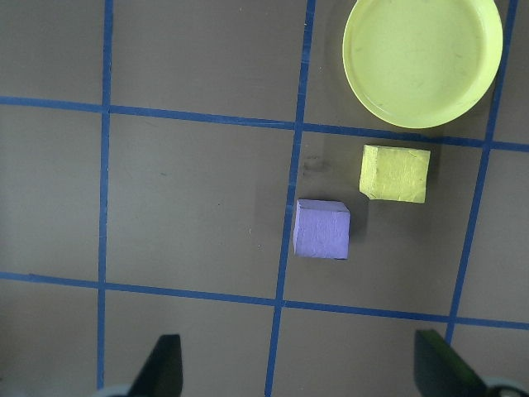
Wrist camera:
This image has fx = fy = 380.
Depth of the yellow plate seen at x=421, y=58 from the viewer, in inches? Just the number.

18.0

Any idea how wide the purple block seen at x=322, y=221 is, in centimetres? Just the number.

6.2

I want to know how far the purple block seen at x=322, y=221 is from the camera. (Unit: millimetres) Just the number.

438

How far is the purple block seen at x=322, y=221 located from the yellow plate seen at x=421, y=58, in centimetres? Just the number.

23.0

